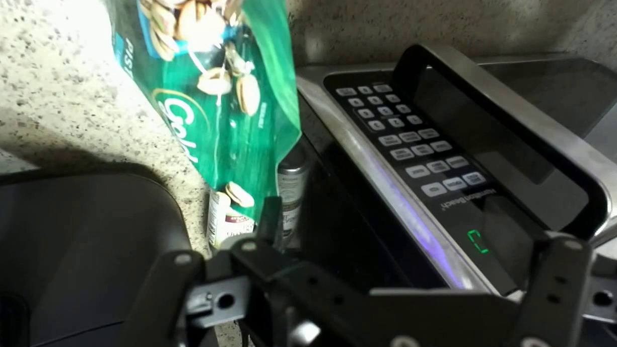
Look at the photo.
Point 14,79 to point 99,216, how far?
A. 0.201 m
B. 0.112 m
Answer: B
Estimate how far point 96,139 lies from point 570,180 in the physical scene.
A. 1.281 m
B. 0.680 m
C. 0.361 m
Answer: C
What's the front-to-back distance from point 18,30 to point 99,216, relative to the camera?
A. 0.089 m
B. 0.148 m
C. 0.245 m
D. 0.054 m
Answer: D
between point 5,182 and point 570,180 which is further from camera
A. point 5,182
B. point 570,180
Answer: A
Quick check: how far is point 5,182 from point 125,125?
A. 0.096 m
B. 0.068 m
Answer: A
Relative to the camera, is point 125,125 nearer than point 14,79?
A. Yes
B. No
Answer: B
